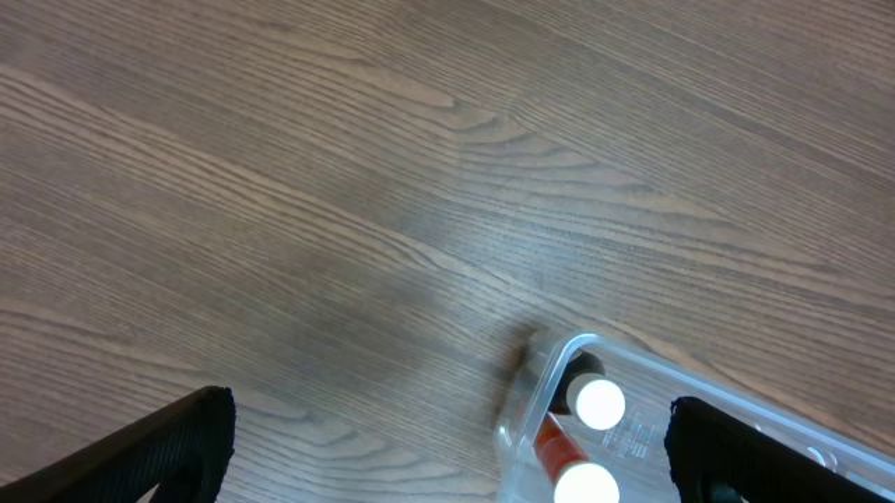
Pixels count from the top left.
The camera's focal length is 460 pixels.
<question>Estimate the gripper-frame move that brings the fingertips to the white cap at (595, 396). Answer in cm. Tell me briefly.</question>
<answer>Go 8.5 centimetres right, 11.9 centimetres down and 13.0 centimetres forward.</answer>
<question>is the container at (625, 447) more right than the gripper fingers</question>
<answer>yes</answer>
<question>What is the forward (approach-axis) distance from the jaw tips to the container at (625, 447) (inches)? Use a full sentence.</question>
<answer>The axial distance from the jaws to the container at (625, 447) is 7.9 inches.</answer>
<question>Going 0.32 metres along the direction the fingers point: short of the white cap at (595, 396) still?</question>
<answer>no</answer>
